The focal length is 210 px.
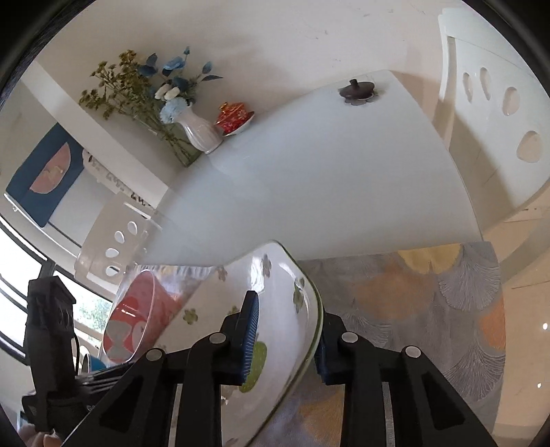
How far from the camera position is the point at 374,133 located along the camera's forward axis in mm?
234

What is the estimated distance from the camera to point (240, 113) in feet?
1.668

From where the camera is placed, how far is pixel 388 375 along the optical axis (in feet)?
0.194

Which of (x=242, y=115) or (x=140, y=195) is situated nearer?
(x=242, y=115)

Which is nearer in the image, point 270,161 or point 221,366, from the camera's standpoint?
point 221,366

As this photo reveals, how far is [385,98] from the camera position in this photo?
0.879 feet

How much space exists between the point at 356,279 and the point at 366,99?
13.10 inches

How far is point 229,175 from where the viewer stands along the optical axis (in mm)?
394

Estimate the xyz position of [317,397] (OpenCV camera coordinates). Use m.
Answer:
(0.030, 0.113, 0.123)

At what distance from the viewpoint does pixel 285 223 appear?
0.232 metres

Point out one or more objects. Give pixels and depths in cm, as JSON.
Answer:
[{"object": "dark lid", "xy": [357, 91], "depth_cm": 30.2}, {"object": "patterned cloth", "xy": [429, 309], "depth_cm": 10.7}, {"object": "red lidded cup", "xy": [233, 116], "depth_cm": 50.3}]

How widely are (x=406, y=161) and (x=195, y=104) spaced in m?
0.636

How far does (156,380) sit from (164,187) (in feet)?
2.579

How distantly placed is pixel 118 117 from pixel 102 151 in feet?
0.553

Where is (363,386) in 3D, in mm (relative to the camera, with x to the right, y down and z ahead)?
(26, 43, 49)

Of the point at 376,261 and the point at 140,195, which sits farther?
the point at 140,195

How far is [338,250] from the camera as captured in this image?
0.581 ft

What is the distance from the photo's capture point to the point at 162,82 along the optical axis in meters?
0.462
